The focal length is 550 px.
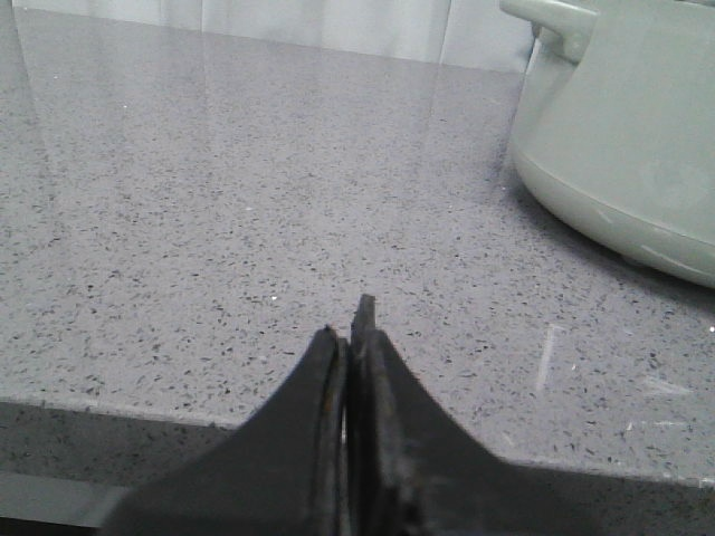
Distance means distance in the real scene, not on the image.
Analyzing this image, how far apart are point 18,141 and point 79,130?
41mm

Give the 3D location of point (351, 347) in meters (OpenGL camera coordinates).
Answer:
(-0.002, -0.024, -0.126)

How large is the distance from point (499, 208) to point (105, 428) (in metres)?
0.259

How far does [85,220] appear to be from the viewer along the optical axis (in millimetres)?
284

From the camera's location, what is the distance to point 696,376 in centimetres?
22.7

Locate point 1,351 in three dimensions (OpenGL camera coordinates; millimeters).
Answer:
(-128, -39, -198)

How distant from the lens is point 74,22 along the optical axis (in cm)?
70.8

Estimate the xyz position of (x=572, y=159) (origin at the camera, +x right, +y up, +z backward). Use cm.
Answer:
(11.3, 4.5, -29.2)

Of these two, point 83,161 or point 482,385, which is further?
point 83,161

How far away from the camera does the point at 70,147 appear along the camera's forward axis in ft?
1.189

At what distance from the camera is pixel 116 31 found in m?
0.691

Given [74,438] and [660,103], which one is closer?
[74,438]

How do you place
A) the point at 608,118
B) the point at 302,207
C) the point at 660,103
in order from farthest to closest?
the point at 302,207
the point at 608,118
the point at 660,103

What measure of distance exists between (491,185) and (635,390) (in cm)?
19.8

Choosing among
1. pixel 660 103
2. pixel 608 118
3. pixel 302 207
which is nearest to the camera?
pixel 660 103

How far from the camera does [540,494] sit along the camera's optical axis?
6.1 cm

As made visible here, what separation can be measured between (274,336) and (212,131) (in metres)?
0.249

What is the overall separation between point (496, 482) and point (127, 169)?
13.08 inches

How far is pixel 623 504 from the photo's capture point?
0.184 meters

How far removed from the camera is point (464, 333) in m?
0.235

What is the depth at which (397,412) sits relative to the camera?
8.2cm

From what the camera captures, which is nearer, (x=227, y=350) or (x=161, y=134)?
(x=227, y=350)

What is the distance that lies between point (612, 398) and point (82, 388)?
192 mm
